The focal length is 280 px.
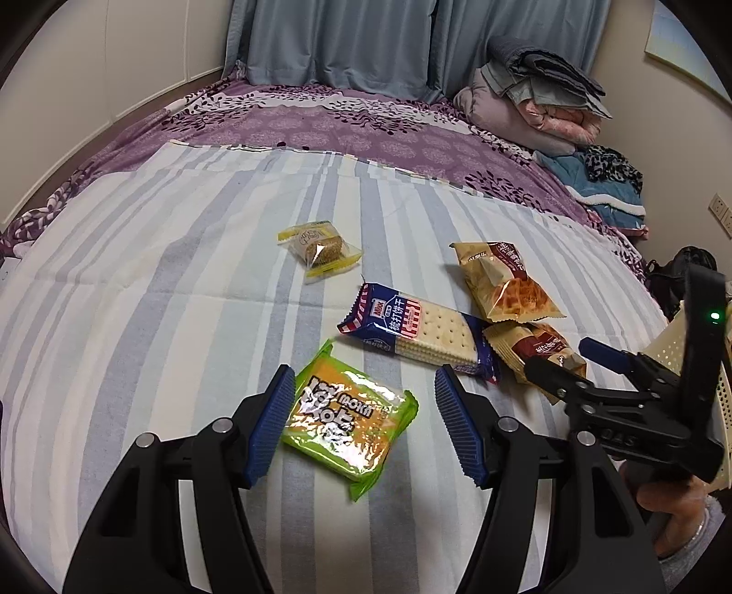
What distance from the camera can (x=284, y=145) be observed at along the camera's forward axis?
22.07 inches

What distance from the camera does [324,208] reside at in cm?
31.4

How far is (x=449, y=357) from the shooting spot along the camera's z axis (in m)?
0.19

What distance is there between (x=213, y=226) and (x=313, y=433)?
23.2 centimetres

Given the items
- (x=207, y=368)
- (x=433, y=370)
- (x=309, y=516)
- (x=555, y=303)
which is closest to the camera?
(x=309, y=516)

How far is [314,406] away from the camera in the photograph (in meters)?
0.14

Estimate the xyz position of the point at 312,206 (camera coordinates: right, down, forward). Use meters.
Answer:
(-0.058, -0.109, 0.313)

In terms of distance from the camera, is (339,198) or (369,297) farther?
(339,198)

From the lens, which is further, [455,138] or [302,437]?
[455,138]

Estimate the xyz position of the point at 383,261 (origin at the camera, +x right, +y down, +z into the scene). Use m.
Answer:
(0.019, -0.036, 0.262)

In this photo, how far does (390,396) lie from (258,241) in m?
0.19

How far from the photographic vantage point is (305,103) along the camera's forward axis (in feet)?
2.60

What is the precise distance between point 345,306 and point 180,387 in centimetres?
13.6

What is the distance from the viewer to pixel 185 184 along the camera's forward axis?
32.3cm

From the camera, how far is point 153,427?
128 millimetres

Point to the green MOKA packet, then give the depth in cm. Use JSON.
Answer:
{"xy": [347, 425], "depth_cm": 14.0}

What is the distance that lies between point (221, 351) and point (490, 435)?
169mm

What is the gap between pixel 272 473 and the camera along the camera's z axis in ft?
0.43
